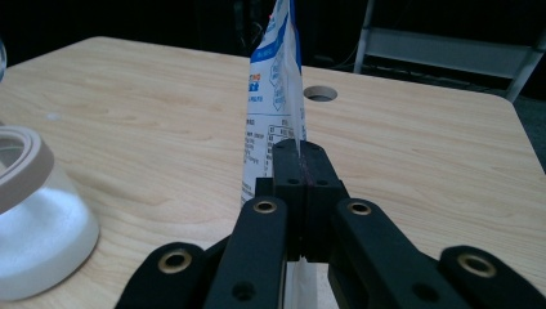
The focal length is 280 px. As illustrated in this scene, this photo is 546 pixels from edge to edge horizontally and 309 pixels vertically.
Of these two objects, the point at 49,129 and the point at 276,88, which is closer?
the point at 276,88

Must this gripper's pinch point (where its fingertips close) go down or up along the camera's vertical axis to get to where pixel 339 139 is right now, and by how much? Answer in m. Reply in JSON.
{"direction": "up", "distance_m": 0.023}

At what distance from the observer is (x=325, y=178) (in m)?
0.084

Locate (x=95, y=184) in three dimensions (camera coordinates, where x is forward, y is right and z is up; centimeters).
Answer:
(27.4, -17.4, -3.0)

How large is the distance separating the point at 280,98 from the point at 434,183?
8.21 inches

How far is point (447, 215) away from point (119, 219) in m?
0.283

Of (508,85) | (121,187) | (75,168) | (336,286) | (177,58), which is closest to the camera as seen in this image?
(336,286)

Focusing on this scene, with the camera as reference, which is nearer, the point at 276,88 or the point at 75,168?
the point at 276,88

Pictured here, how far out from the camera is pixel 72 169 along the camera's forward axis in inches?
11.51

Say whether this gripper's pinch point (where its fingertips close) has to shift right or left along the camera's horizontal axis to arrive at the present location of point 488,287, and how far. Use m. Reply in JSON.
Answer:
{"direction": "right", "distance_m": 0.031}

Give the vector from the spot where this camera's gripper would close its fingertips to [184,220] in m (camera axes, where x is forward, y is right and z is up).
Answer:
(0.128, -0.084, -0.051)

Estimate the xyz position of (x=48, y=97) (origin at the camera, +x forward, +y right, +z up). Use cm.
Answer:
(41.5, -33.5, 8.6)

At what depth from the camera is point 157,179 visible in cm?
27.9

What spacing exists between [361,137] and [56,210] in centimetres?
28.9

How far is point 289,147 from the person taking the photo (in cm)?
11.4

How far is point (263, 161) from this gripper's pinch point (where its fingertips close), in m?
0.040

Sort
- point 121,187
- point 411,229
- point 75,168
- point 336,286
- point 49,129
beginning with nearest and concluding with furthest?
point 336,286, point 411,229, point 121,187, point 75,168, point 49,129

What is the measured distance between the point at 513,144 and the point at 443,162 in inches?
3.68

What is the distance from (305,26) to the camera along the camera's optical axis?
148.7 centimetres

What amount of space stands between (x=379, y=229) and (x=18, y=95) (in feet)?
1.818

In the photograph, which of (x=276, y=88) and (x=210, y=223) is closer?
(x=276, y=88)

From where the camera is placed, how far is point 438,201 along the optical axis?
250 millimetres

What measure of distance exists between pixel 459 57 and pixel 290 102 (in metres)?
1.568

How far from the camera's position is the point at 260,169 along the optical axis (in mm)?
152

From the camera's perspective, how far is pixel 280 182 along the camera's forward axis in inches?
3.22

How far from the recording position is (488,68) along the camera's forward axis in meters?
1.306

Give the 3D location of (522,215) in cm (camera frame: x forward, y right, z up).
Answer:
(23.6, 21.2, -5.2)
